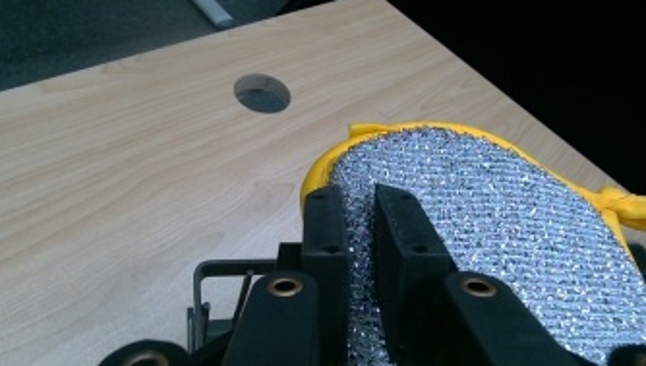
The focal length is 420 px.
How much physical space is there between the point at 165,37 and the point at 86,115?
117.6 cm

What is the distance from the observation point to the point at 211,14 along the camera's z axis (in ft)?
4.732

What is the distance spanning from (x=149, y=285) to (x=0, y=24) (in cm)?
136.2

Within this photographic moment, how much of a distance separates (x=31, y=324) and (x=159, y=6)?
57.42 inches

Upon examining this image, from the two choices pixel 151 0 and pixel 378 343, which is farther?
pixel 151 0

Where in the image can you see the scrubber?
[503,235]

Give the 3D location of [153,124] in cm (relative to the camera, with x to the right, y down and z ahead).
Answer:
(-12.7, -4.3, 31.4)

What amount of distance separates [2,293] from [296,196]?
0.185m

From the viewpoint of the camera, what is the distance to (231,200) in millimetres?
293

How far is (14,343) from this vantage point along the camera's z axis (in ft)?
0.675

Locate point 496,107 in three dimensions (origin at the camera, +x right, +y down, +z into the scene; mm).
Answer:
(185, -81, 456)

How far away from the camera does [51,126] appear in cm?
28.9

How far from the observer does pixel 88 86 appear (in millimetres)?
319

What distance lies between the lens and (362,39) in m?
0.462

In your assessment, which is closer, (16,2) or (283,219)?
(283,219)

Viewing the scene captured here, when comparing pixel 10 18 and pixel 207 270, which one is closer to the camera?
pixel 207 270

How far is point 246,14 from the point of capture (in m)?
1.550

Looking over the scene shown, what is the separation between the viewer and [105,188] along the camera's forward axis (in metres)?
0.272
